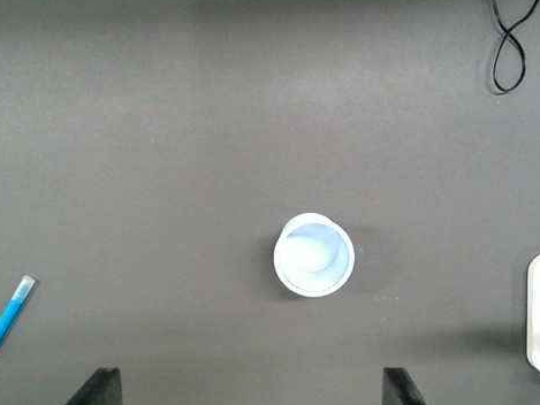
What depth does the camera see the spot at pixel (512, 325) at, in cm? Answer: 60.3cm
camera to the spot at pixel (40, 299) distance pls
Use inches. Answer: 23.8in
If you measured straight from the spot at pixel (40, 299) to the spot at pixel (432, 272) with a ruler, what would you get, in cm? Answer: 53.7cm
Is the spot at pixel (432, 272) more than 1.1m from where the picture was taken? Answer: no
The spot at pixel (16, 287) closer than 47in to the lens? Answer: yes
